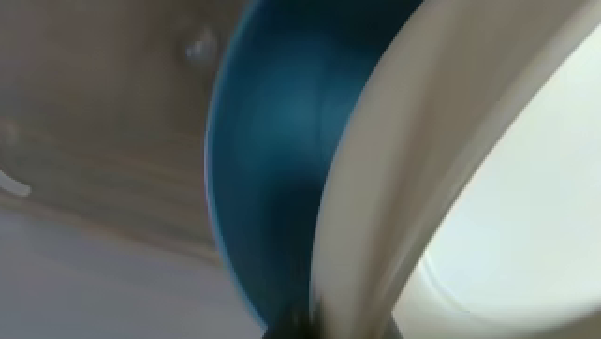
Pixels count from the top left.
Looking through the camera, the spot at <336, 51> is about 177 millimetres away.
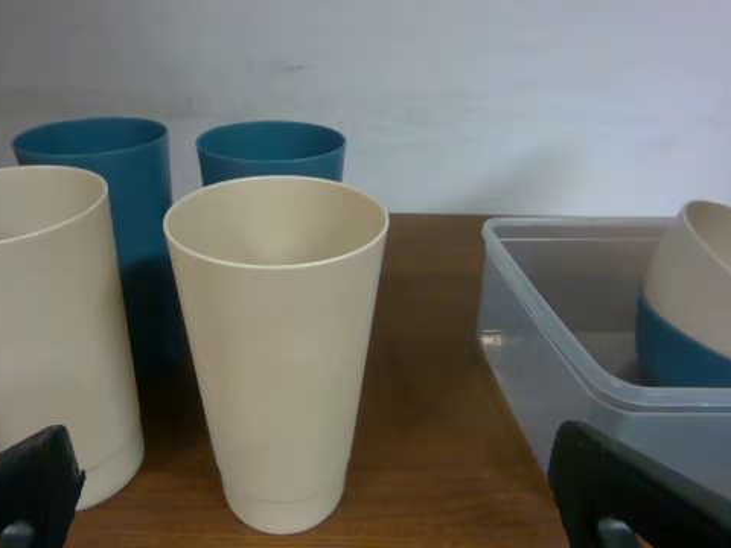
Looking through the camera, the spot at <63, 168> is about 234 millimetres away.
